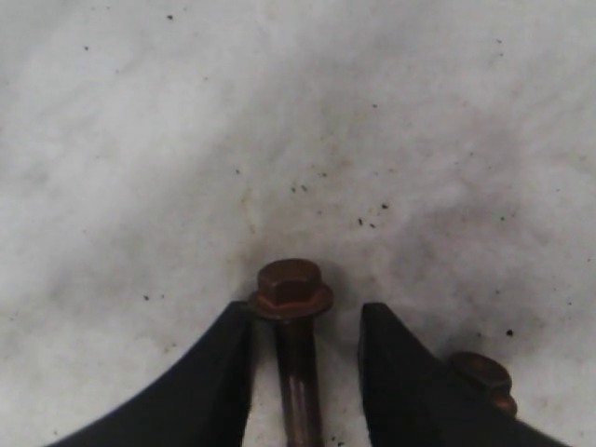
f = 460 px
Which one's nearer, the surface at column 415, row 220 or the surface at column 241, row 347?
Options: the surface at column 415, row 220 | the surface at column 241, row 347
Answer: the surface at column 241, row 347
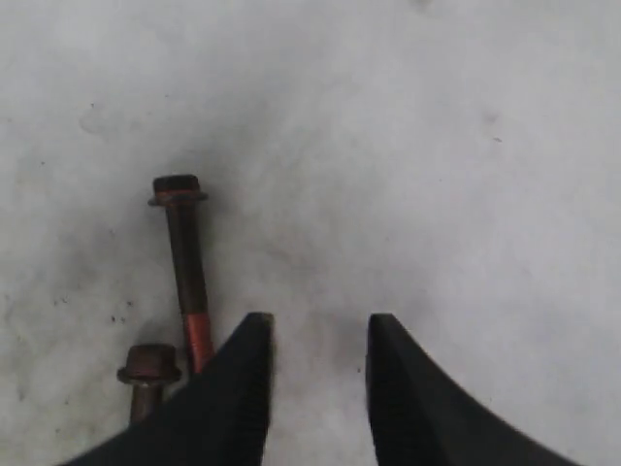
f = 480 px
Which one's nearer, the surface at column 299, row 47 or the surface at column 82, row 256?
Options: the surface at column 82, row 256 | the surface at column 299, row 47
Answer: the surface at column 82, row 256
